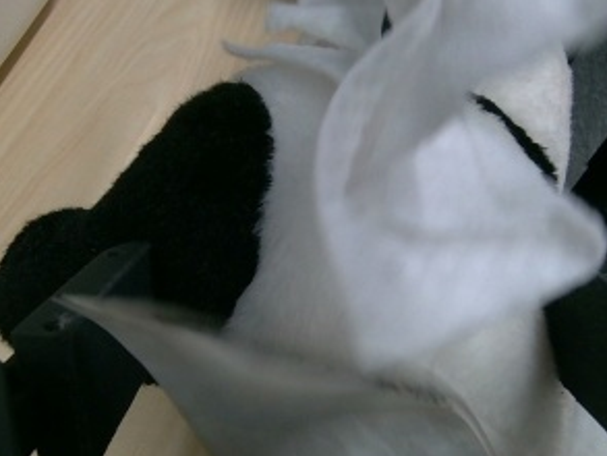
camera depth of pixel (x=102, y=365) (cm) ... 7
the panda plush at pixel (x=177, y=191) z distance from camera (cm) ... 9
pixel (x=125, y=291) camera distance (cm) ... 8
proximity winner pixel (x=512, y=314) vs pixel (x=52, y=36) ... pixel (x=512, y=314)
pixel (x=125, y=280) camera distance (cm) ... 8
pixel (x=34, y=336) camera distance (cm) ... 6
